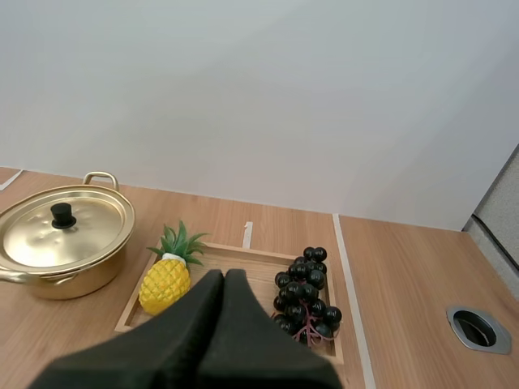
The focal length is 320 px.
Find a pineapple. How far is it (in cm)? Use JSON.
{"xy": [166, 283], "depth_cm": 36.2}
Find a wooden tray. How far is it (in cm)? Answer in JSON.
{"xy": [262, 265], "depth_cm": 47.9}
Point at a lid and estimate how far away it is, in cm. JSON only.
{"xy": [66, 228], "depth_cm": 39.4}
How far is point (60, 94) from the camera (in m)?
0.512
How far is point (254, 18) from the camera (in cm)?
42.6
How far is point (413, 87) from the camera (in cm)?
47.1
